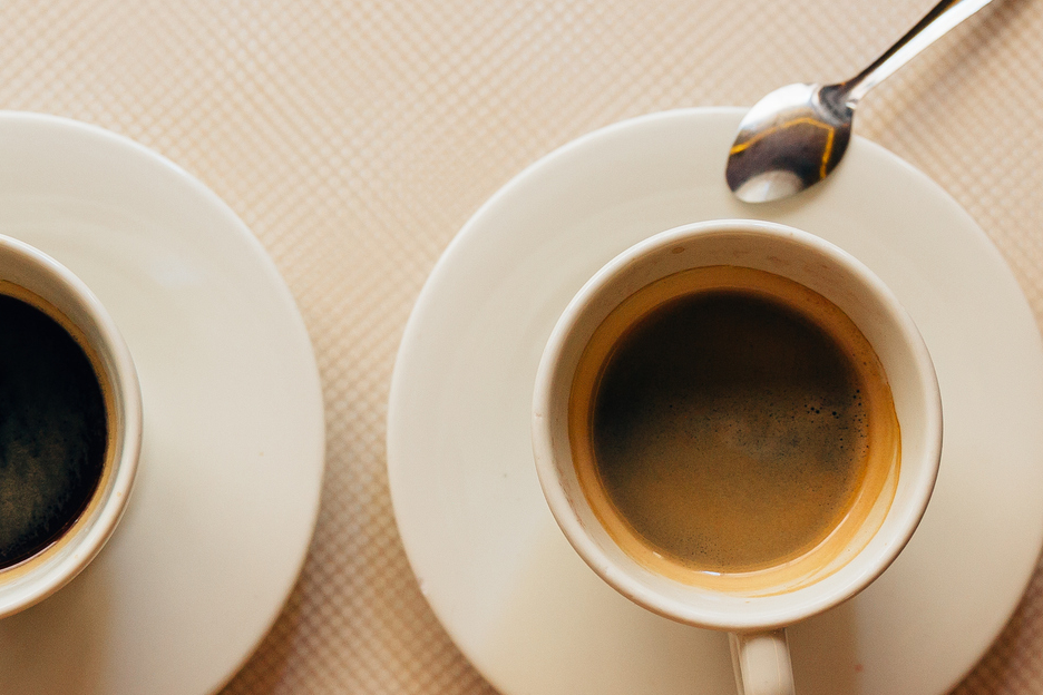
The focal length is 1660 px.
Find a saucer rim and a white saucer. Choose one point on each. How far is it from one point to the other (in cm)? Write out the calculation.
Saucer rim: at (423, 333), depth ≈ 38.2 cm
White saucer: at (178, 501), depth ≈ 38.1 cm
Gap across the image ≈ 6.8 cm
Depth gap = 38.2 − 38.1 = 0.1 cm
Straight-line distance = √(gap across the image² + depth gap²) = √(6.8² + 0.1²) = 6.8 cm
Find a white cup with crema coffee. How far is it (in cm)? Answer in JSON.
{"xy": [736, 437], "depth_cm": 39.5}
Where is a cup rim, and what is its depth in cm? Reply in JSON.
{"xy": [703, 598], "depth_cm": 34.4}
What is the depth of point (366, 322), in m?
0.41
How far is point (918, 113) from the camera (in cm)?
40.7
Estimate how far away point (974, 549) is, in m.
0.38
